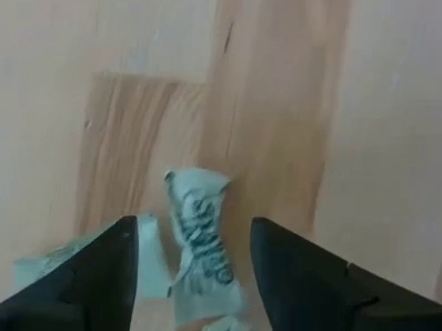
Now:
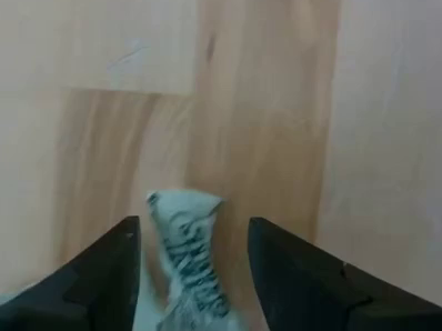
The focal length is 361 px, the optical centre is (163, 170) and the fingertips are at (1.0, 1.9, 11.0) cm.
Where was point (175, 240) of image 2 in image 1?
[187, 214]
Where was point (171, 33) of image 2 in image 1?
[190, 27]
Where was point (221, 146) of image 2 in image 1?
[232, 130]
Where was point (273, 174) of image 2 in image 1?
[279, 159]
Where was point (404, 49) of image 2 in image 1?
[407, 49]
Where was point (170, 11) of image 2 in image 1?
[190, 6]
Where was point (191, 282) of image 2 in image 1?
[201, 252]
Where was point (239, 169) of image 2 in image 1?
[248, 152]
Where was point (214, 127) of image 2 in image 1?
[227, 113]
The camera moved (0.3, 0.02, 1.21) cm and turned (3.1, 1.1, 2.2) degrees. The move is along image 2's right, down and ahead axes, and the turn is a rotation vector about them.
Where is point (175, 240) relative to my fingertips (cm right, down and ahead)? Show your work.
In image 1: (187, 214)
Lens distortion: small
With the camera's turn undone = (187, 214) rotated by (-3.1, -1.1, -2.2) degrees = (182, 233)
Shift in x = 182 - 175 = 7 px, too small to triangulate
Depth ≈ 11.4 cm
Right of the camera = (x - centre x) · depth / focal length = (175 - 163) · 11.4 / 361 = 0.4 cm
Down from the camera = (y - centre y) · depth / focal length = (240 - 170) · 11.4 / 361 = 2.2 cm
From the fingertips = (right, down, depth) - fingertips = (0.4, 2.2, 11.4) - (1.0, 1.9, 11.0) = (-0.6, 0.3, 0.4) cm
Between the fingers? yes
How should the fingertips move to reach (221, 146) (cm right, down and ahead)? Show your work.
In image 1: (232, 130)
Lens distortion: small
With the camera's turn undone = (232, 130) rotated by (-3.1, -1.1, -2.2) degrees = (223, 147)
Shift in x = 223 - 221 = 2 px, too small to triangulate
Depth ≈ 11.6 cm
Right of the camera = (x - centre x) · depth / focal length = (221 - 163) · 11.6 / 361 = 1.9 cm
Down from the camera = (y - centre y) · depth / focal length = (146 - 170) · 11.6 / 361 = -0.8 cm
From the fingertips = (right, down, depth) - fingertips = (1.9, -0.8, 11.6) - (1.0, 1.9, 11.0) = (0.9, -2.7, 0.6) cm
Between the fingers? no
